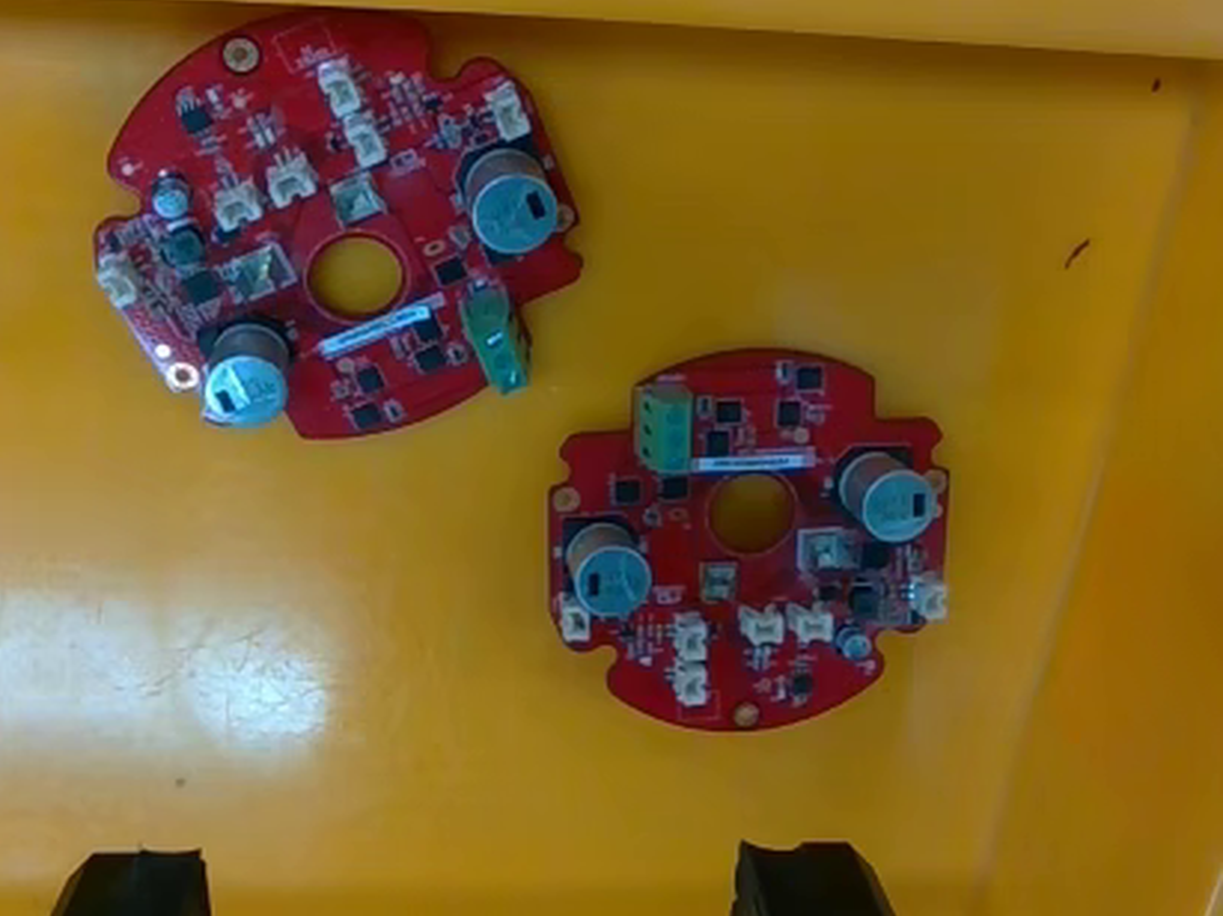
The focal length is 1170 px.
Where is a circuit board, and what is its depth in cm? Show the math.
Location: (858, 524)
Endpoints: (551, 541), (944, 541)
Apparent size = 944 - 551 = 393 px
True size ≈ 8.9 cm
Distance = focal length × true size / apparent size = 1170 × 8.9 / 393 = 26.5 cm
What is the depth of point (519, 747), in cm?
29.0
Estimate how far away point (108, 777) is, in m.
0.287
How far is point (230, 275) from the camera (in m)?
0.232
